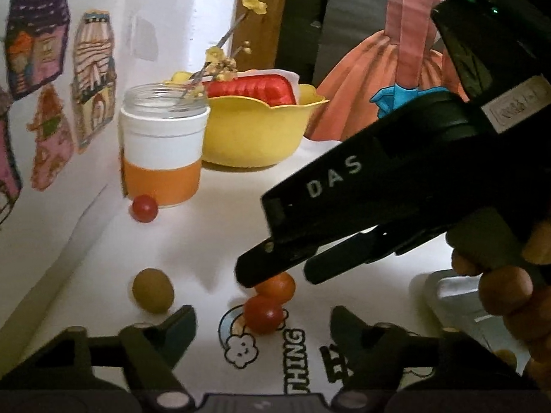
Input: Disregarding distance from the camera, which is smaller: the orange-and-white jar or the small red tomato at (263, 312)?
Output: small red tomato
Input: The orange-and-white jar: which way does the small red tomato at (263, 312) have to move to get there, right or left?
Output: left
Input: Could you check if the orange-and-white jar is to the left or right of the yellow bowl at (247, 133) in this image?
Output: left
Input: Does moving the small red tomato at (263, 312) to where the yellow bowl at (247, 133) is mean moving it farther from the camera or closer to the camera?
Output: farther
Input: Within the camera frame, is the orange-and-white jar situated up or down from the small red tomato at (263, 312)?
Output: up
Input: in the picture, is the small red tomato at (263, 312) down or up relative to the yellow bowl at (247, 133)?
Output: down
